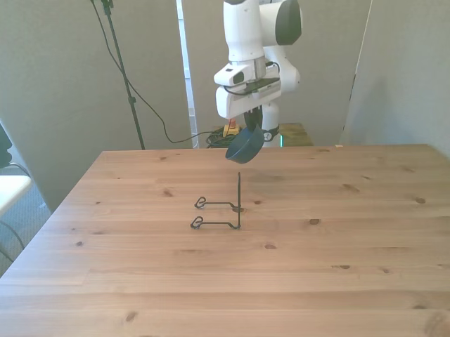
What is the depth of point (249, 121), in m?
0.736
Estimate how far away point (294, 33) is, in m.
0.658
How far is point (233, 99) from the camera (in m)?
0.664
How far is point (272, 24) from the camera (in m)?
0.650
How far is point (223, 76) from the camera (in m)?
0.637
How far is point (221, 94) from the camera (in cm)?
65.0
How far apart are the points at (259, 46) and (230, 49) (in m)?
0.065
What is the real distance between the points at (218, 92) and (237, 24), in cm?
15.1
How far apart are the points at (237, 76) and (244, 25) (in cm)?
10.4
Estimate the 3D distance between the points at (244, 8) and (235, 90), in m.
0.172
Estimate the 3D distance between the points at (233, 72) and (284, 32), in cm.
15.8
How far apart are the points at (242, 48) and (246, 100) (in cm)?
12.3
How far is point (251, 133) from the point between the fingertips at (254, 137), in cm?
1.9
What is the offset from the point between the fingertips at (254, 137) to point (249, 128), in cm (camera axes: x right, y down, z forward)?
-1.8, -2.3, -1.9
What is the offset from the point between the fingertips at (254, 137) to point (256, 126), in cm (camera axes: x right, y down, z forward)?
0.1, -2.8, -2.7
